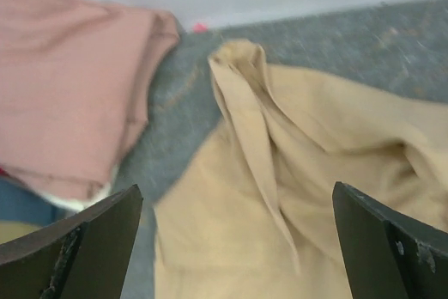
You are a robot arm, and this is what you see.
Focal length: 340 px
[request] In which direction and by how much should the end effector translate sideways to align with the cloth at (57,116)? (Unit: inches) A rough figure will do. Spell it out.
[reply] Left by nine inches
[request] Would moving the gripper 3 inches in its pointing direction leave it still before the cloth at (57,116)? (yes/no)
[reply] Yes
